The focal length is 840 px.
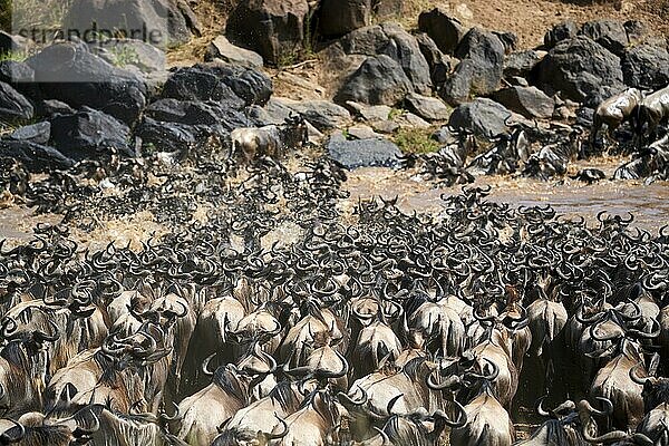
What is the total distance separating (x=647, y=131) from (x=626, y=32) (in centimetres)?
982

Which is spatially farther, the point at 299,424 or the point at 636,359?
the point at 636,359

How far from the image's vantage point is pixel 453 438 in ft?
15.3

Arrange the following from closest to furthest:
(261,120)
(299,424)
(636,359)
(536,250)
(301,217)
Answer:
(299,424) < (636,359) < (536,250) < (301,217) < (261,120)

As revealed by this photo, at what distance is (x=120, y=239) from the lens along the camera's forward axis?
1073 centimetres

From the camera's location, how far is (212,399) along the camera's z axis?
4.81 m

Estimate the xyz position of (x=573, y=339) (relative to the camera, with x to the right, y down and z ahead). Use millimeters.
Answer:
(1719, 837, 6027)

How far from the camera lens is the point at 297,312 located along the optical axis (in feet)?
20.3

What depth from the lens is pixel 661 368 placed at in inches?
227

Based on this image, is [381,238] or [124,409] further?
[381,238]

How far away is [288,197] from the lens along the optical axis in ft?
40.4

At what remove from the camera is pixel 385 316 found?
616 centimetres

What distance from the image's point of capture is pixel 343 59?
81.7ft

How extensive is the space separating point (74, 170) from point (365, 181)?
5162 millimetres

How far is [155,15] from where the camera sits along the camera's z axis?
25078 millimetres

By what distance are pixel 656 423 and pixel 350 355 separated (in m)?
2.10

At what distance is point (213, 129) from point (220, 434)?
1387 centimetres

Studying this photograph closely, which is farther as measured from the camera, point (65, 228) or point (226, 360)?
point (65, 228)

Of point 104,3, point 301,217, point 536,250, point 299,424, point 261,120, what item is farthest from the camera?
point 104,3

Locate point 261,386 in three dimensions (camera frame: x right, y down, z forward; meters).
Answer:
(-0.44, 0.99, 5.10)

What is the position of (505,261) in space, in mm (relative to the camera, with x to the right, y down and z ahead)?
(1487, 334, 7285)

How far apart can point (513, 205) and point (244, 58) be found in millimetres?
13217

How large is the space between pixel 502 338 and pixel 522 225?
4.23 meters
